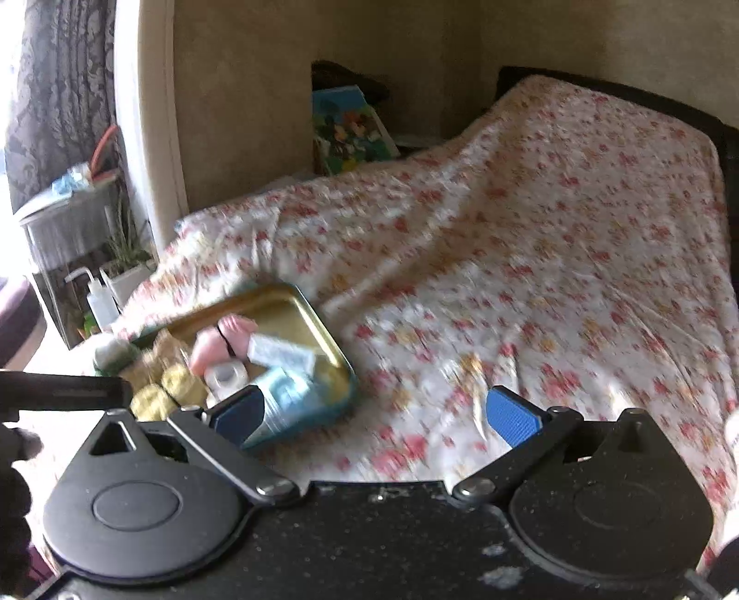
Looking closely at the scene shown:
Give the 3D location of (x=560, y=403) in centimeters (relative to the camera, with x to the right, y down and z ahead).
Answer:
(19.8, 10.9, 32.7)

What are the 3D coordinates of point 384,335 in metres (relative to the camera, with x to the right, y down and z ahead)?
(0.007, 0.040, 0.424)

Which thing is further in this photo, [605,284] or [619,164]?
[619,164]

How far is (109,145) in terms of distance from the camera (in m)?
0.675

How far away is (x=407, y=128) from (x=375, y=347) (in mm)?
1050

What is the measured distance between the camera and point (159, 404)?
28.2cm

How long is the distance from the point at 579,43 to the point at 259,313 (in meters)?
1.460

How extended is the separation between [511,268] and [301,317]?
1.141 ft

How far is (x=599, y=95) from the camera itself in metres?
0.731

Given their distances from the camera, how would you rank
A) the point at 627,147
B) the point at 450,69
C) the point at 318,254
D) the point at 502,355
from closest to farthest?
the point at 502,355, the point at 318,254, the point at 627,147, the point at 450,69

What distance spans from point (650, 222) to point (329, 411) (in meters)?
0.776

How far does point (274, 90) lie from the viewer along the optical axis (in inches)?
23.88

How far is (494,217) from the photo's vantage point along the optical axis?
25.69 inches

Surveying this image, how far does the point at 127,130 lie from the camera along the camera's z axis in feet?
1.814

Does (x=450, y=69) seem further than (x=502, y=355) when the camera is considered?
Yes

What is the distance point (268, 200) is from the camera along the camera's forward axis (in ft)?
1.788

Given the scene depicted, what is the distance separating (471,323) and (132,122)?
0.677 metres

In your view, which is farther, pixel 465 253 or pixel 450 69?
pixel 450 69

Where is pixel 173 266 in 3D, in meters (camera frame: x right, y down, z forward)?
(-0.311, -0.056, 0.457)

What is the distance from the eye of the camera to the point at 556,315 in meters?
0.442

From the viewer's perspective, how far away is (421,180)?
0.705 meters

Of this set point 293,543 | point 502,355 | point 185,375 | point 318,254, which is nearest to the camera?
point 293,543

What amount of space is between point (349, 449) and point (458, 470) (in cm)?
10.8
